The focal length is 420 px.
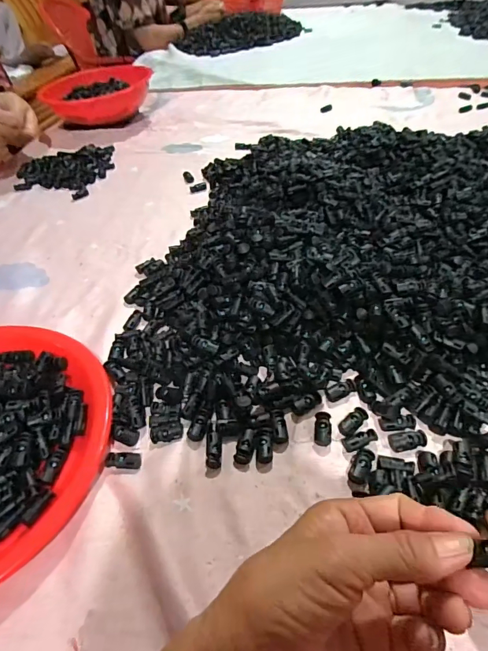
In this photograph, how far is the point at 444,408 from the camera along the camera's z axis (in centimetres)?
34.8

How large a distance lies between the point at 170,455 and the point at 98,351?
0.146m

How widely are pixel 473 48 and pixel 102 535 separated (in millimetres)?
1399

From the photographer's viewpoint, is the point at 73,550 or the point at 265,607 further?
the point at 73,550

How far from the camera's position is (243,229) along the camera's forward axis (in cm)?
49.7

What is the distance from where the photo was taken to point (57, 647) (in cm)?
25.8

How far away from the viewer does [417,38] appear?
3.963ft

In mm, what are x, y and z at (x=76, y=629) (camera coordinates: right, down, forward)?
(-106, 192, 263)

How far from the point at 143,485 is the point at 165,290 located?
215 millimetres

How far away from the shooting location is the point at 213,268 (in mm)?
456

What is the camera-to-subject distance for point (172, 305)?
0.451 metres

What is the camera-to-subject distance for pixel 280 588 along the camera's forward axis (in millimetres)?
180

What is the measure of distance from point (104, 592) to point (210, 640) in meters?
0.134

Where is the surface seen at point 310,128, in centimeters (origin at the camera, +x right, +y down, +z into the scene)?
(12.7, -37.7, 79.9)

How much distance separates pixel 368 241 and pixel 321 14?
4.528ft

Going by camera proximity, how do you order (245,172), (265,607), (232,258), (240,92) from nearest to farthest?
1. (265,607)
2. (232,258)
3. (245,172)
4. (240,92)

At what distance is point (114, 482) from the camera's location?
1.078ft

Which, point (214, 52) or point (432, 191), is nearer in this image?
point (432, 191)

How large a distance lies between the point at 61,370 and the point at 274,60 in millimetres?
1124

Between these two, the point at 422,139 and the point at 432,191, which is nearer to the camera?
the point at 432,191

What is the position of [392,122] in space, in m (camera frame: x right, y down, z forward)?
(0.287, -0.391, 0.805)

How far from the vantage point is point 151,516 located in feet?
0.982

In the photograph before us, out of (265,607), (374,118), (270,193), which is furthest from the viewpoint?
(374,118)
